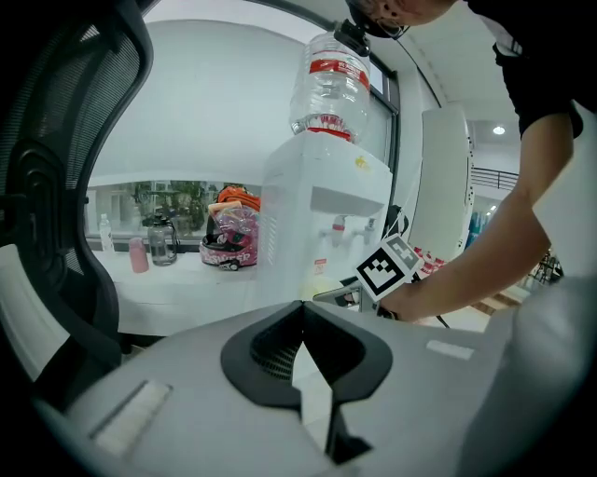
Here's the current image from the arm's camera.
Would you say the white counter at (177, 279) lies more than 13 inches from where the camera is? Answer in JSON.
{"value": true}
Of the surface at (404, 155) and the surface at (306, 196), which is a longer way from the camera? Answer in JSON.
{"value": "surface at (404, 155)"}
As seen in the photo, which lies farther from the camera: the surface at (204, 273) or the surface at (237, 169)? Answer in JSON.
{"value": "surface at (237, 169)"}
